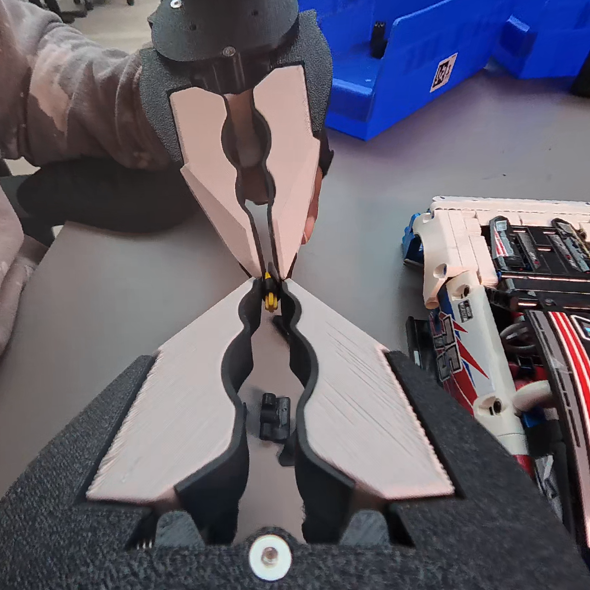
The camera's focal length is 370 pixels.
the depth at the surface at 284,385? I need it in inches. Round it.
8 inches

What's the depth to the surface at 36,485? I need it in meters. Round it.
0.06 meters

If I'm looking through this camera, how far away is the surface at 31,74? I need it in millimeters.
325 millimeters

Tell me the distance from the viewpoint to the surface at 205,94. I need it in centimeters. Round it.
18 centimeters

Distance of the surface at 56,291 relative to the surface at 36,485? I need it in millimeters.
237 millimeters

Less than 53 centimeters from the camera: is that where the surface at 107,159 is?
yes

